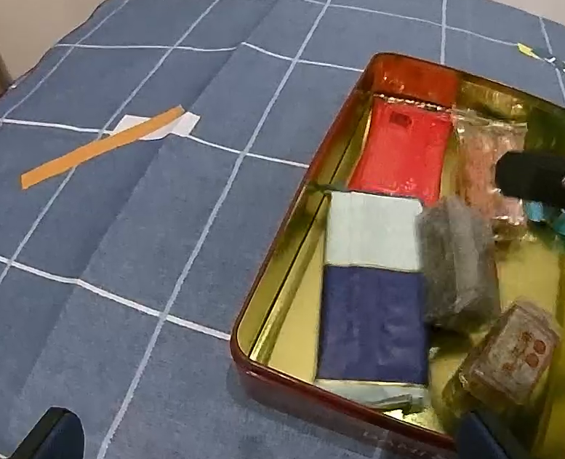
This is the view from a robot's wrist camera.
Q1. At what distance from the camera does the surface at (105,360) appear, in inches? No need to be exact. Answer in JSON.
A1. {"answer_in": 8}

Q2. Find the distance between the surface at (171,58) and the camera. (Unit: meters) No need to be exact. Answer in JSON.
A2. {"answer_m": 0.39}

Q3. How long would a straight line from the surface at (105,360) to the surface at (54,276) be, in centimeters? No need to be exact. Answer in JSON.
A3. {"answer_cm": 7}

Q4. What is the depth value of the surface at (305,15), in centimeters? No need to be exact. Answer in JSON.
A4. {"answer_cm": 42}

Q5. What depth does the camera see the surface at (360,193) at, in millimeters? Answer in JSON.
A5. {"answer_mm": 245}

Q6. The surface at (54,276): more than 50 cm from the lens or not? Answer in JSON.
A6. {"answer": false}

